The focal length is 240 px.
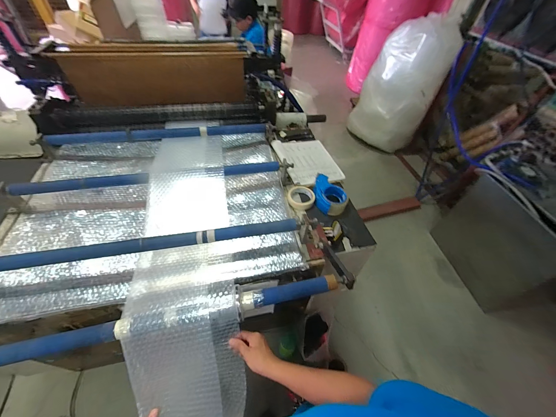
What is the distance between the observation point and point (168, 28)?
222.8cm

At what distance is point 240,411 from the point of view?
54.0cm

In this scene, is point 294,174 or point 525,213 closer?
point 294,174

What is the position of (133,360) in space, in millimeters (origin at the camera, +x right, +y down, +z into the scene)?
(-291, 305, 478)

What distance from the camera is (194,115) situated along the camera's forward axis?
3.396ft

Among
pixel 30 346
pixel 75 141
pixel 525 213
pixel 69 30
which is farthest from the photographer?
pixel 69 30

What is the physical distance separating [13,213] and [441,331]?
196.3cm

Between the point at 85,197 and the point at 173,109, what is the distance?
0.496 metres

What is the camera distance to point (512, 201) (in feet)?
3.986

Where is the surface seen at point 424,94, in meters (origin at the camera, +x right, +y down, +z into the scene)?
(1.223, -0.950, 1.987)

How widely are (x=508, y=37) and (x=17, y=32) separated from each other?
2.450 meters

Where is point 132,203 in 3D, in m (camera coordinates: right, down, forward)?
(-0.502, -0.017, 0.820)

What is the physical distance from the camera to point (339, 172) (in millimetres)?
970

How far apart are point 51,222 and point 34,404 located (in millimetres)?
910

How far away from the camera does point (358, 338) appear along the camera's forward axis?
4.271ft

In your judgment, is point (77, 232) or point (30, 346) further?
point (77, 232)

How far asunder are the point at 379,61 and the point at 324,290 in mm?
2348

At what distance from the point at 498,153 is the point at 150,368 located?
6.035ft

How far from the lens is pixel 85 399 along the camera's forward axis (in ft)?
3.389

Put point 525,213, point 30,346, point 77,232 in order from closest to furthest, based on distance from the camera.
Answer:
point 30,346
point 77,232
point 525,213

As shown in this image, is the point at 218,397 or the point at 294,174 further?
the point at 294,174

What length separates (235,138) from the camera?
1105 mm

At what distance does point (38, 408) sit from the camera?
1006mm
